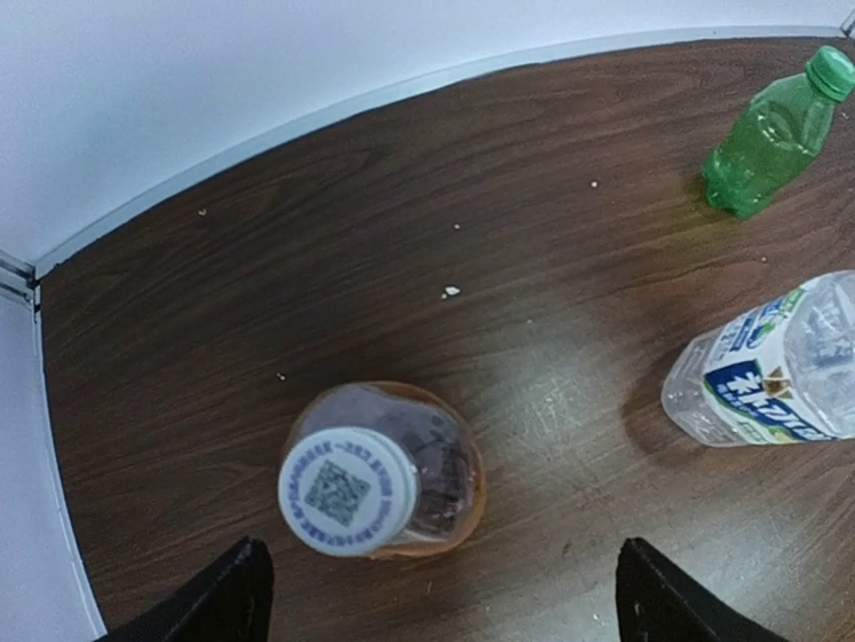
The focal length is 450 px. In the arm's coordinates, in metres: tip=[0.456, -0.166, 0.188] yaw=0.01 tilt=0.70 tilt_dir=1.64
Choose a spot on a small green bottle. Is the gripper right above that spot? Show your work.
Small green bottle: at (779, 134)
Spot straight below the gripper: (449, 541)
Gap right in the picture: about 0.209 m
Gap up in the picture: about 0.208 m
Picture right, in the arm's axes = (cos(yaw), sin(yaw)) = (cos(0.01), sin(0.01)) = (1.000, 0.010)
Picture up, in the arm's axes = (-sin(yaw), cos(yaw)) = (-0.010, 1.000)
Move = gap right * picture right + gap up * picture up = 0.209 * (1.000, 0.010) + 0.208 * (-0.010, 1.000) = (0.207, 0.210) m
New position = tip + move = (0.456, -0.166) + (0.207, 0.210) = (0.663, 0.044) m
Length of the move = sqrt(0.207^2 + 0.210^2) = 0.295 m
Lined up (within 0.02 m)? 0.295 >= 0.02, so no
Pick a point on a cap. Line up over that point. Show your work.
Cap: at (349, 482)
Spot straight below the gripper: (449, 541)
Gap right in the picture: about -0.021 m
Gap up in the picture: about 0.020 m
Picture right, in the arm's axes = (cos(yaw), sin(yaw)) = (cos(0.01), sin(0.01)) = (1.000, 0.010)
Picture up, in the arm's axes = (-sin(yaw), cos(yaw)) = (-0.010, 1.000)
Move = gap right * picture right + gap up * picture up = -0.021 * (1.000, 0.010) + 0.020 * (-0.010, 1.000) = (-0.021, 0.020) m
New position = tip + move = (0.456, -0.166) + (-0.021, 0.020) = (0.435, -0.146) m
Length of the move = sqrt((-0.021)^2 + 0.020^2) = 0.029 m
Lined up already (within 0.02 m)? 0.029 >= 0.02, so no
